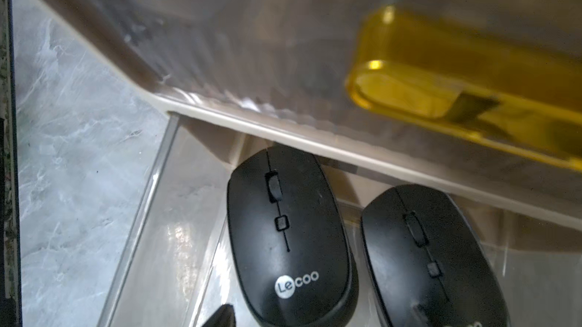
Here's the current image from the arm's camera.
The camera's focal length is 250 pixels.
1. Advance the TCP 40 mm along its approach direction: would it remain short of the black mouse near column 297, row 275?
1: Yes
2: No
2
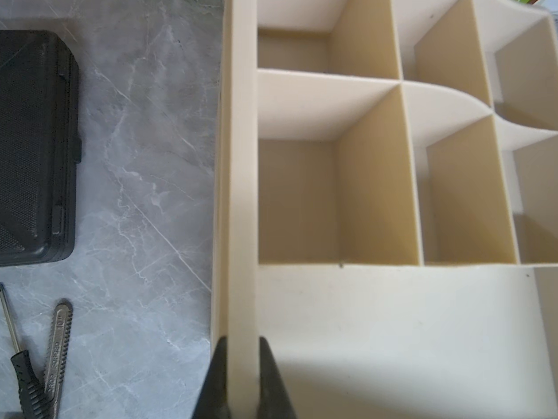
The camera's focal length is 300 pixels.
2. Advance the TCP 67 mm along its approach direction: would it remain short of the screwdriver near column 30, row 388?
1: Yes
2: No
1
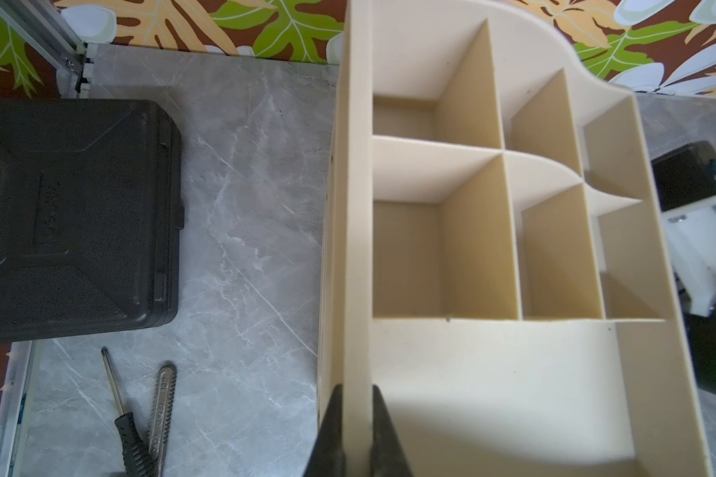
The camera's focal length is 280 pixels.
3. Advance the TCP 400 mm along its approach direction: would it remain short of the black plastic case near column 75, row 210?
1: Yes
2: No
2
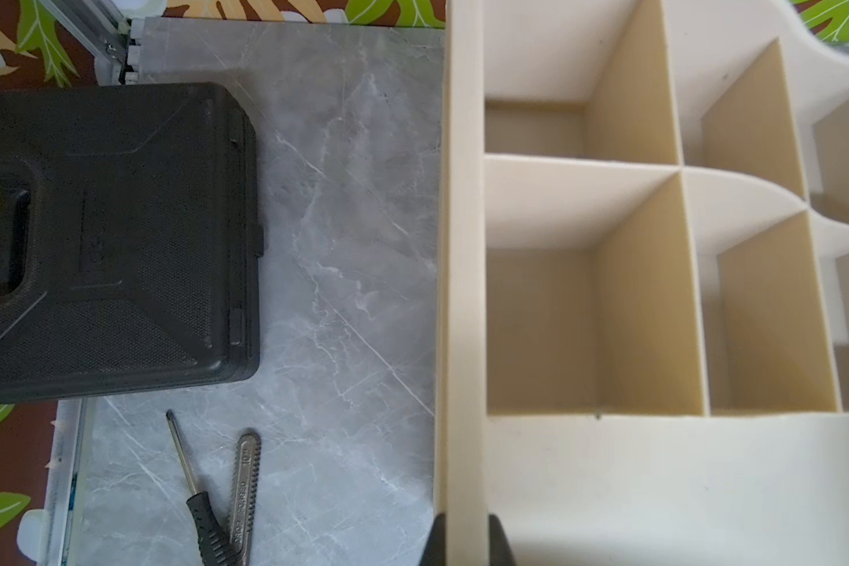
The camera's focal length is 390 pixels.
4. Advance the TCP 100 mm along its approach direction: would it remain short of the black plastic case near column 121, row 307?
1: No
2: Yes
2
